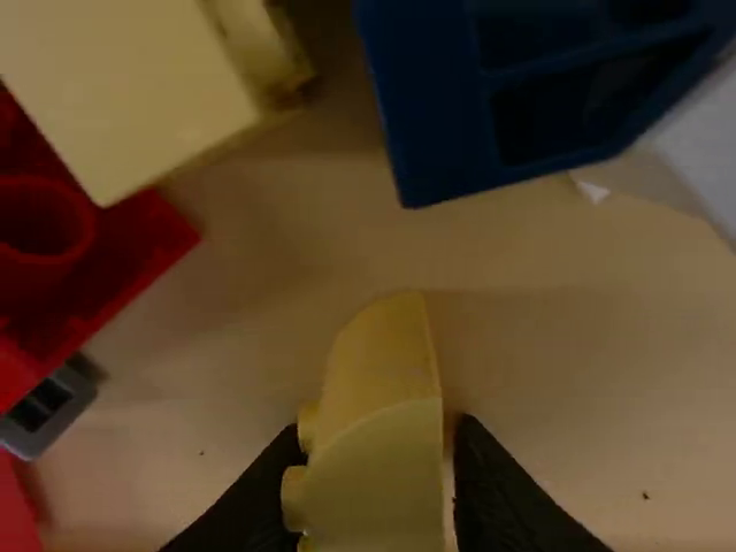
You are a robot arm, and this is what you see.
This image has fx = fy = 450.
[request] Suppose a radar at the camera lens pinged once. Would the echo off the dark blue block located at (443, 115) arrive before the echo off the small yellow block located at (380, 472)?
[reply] yes
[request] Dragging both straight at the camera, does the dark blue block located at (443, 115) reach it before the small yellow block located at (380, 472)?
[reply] yes
